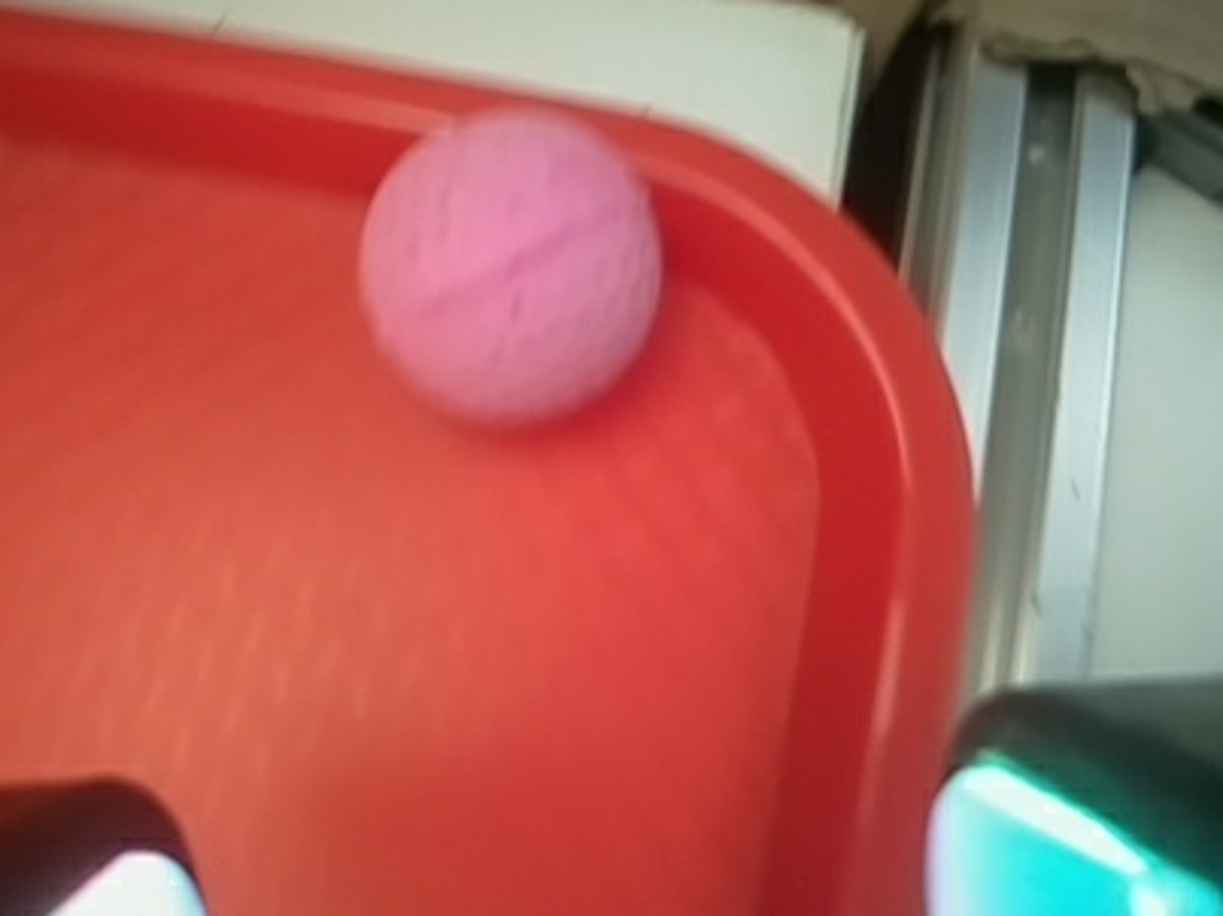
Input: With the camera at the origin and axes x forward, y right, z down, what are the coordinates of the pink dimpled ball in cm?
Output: (12.1, -0.9, -2.7)
